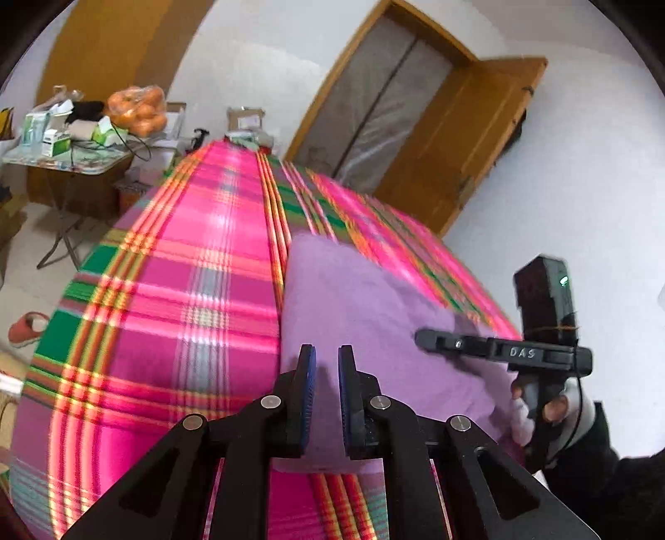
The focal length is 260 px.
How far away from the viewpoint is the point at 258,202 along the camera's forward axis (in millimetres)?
336

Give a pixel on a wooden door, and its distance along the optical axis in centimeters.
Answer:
[457,137], 121.4 centimeters

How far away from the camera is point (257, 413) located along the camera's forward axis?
74 millimetres

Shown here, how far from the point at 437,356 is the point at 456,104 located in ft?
6.01

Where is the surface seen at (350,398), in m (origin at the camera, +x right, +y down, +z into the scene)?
(0.007, 0.040, 0.085)

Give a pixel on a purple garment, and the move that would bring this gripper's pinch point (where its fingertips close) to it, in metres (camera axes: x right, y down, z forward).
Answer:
(358, 308), offset (0.024, -0.015, 0.094)

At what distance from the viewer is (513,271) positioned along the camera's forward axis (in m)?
1.04

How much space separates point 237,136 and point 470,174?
1276 mm

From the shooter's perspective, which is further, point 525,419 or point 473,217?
point 473,217

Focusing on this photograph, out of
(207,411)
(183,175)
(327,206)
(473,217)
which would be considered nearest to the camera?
(207,411)

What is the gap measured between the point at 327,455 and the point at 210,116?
5.931 ft

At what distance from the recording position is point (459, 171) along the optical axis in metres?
1.16

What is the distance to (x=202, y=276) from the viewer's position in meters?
0.19

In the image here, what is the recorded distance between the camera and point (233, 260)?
221 millimetres

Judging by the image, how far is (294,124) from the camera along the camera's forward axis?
1.42 metres

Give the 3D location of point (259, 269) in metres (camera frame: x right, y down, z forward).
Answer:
(-0.066, -0.014, 0.229)

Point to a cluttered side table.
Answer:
(62,160)

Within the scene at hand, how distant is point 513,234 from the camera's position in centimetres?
105.5

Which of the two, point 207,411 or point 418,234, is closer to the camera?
point 207,411

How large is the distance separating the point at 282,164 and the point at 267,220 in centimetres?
35.2

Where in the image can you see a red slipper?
(27,328)
